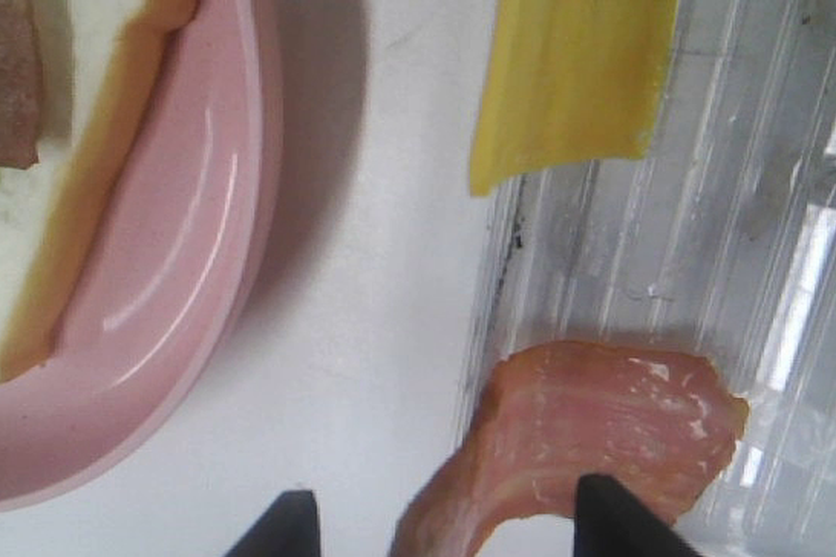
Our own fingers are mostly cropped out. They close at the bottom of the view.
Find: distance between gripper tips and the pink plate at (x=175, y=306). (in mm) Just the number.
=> 103
